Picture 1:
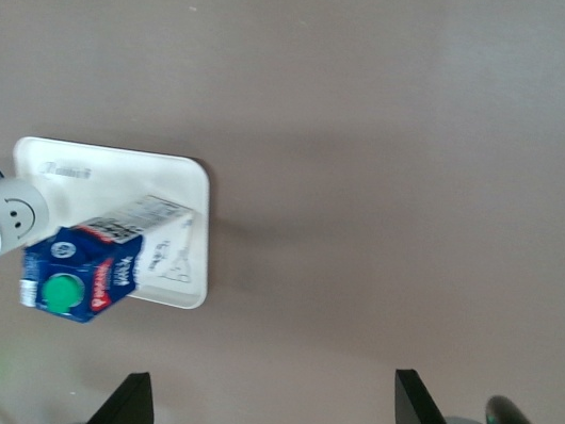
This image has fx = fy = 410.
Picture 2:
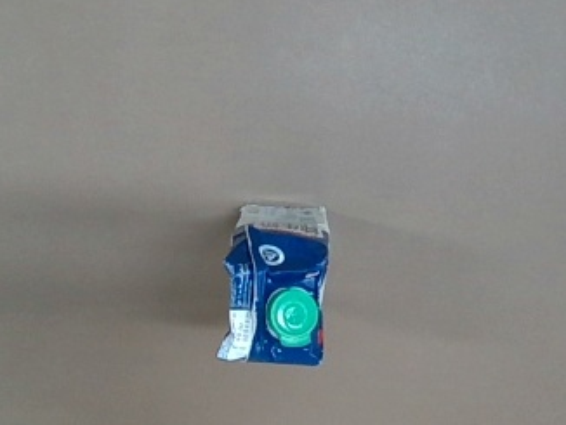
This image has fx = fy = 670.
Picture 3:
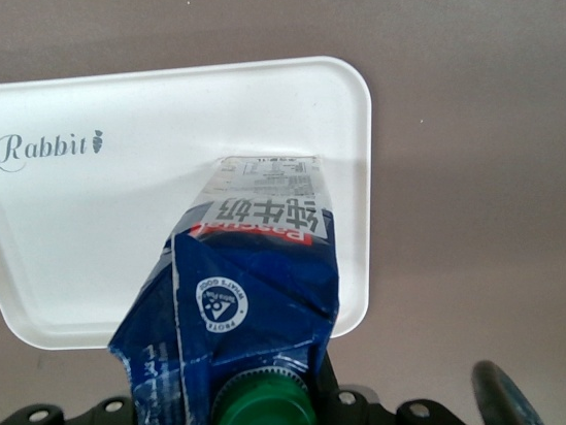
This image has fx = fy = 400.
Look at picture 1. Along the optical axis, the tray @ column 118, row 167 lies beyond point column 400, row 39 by 14.3 centimeters.
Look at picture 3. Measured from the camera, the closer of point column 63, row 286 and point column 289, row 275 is point column 289, row 275.
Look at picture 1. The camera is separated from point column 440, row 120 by 44.6 centimeters.
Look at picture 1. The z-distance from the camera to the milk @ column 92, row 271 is 40.3 centimeters.
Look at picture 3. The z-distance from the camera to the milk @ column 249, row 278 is 12.2 centimeters.
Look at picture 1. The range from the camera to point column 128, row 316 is 65.1 centimeters.
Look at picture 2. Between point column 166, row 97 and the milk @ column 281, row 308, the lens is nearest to the milk @ column 281, row 308.
